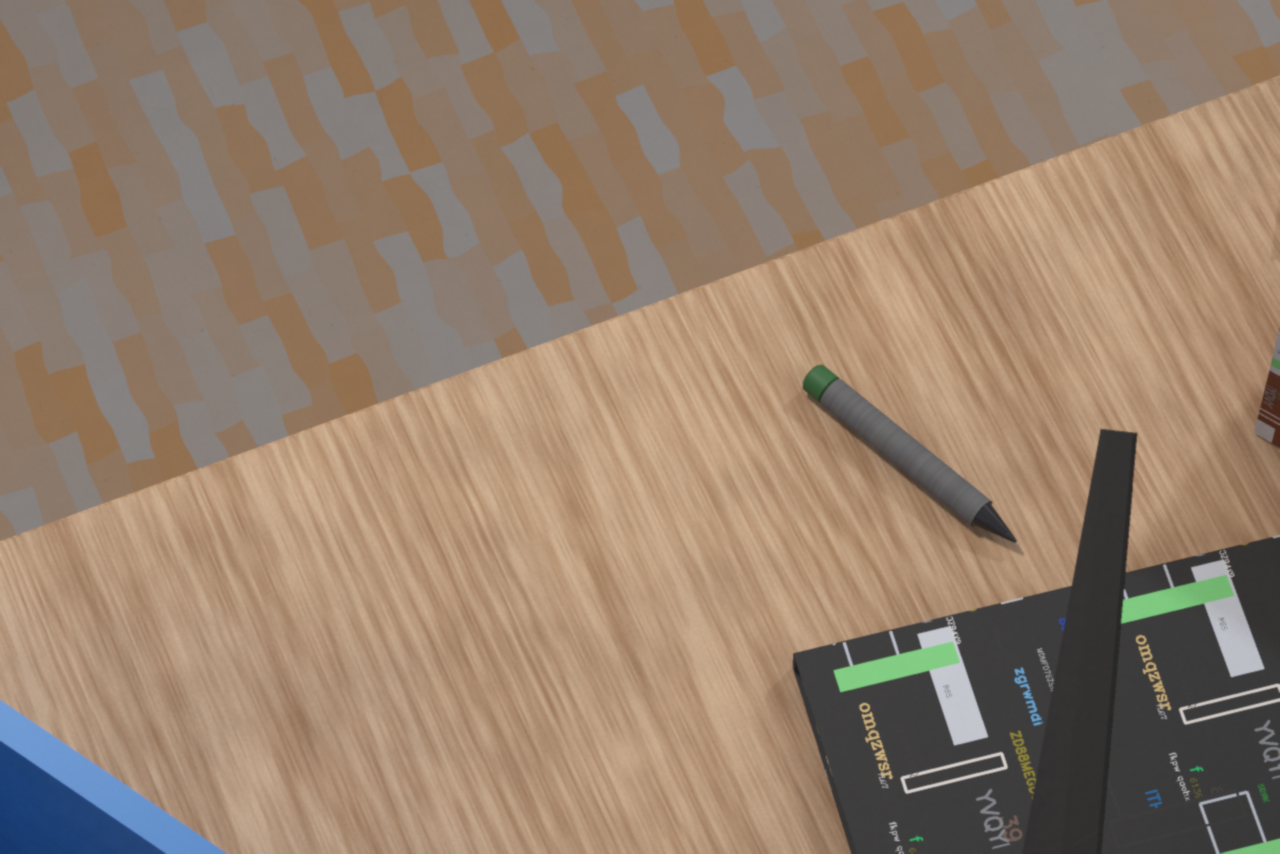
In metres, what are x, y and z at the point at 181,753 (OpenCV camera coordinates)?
(-0.140, 0.100, 1.395)

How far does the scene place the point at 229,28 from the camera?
262.3 cm

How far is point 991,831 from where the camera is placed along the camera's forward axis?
1371mm

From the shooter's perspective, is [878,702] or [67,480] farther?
[67,480]

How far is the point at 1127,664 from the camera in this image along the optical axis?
1.40 meters

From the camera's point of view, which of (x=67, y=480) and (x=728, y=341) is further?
(x=67, y=480)

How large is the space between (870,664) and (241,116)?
1.26 meters

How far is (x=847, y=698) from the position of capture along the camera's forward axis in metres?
1.39

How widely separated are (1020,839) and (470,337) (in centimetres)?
118.6

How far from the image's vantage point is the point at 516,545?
1.43m

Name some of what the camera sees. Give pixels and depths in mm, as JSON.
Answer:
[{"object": "pen", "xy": [904, 451], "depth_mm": 1435}]

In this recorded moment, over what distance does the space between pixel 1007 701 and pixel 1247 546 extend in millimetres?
93

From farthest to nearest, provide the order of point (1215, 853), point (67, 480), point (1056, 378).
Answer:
point (67, 480) → point (1056, 378) → point (1215, 853)

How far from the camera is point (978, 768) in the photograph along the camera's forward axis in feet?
4.53

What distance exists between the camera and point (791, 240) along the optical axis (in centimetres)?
255.5

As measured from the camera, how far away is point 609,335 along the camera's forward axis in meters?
1.47

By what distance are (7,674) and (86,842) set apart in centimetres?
18.4

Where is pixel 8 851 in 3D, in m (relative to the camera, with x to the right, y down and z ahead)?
(-0.179, 0.120, 1.291)
